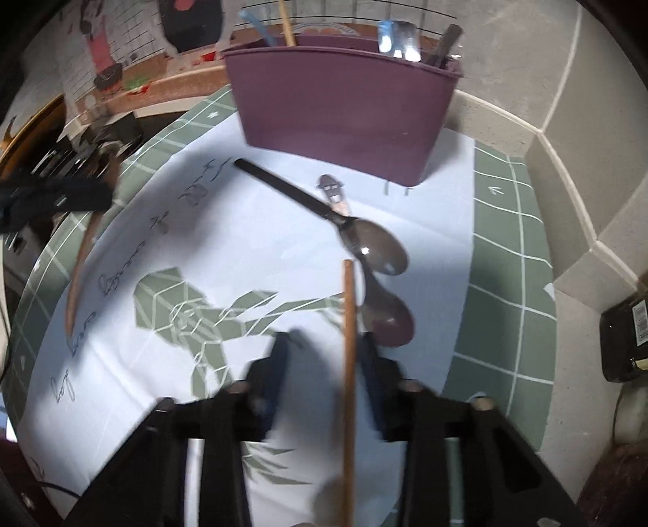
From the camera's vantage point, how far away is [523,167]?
0.201 metres

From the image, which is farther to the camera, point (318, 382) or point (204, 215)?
point (204, 215)

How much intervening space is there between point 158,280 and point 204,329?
5.6cm

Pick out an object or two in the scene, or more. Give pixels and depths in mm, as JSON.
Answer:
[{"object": "black-handled spoon", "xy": [291, 193], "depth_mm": 179}, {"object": "wooden chopstick", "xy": [348, 364], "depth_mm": 122}]

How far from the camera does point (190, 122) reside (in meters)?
0.249

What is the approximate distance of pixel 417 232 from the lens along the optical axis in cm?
16.4

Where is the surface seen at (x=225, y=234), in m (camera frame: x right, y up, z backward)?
(-0.068, 0.029, -0.164)

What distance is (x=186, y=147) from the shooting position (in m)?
0.224

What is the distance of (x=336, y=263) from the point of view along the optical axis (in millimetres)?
152

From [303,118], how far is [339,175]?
0.186ft

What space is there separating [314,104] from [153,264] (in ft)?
0.551

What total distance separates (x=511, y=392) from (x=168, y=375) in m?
0.202

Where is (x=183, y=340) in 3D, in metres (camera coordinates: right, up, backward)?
(-0.082, -0.038, -0.127)

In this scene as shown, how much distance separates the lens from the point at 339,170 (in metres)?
0.196

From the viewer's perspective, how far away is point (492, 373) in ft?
0.370

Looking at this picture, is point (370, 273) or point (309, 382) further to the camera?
point (370, 273)

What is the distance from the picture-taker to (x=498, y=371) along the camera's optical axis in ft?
0.370

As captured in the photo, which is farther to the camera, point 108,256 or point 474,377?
point 108,256
